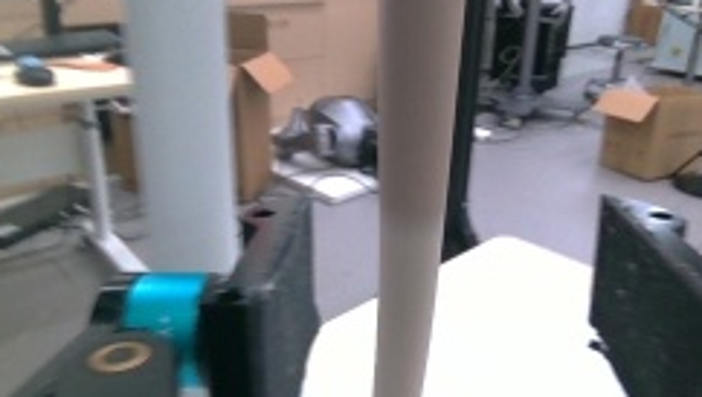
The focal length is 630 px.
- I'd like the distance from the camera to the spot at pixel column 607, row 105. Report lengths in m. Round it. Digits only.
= 2.8
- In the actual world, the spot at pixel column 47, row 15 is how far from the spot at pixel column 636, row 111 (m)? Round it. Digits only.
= 2.3
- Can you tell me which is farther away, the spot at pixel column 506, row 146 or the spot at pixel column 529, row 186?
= spot at pixel column 506, row 146
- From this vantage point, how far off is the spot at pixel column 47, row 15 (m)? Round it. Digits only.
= 1.8
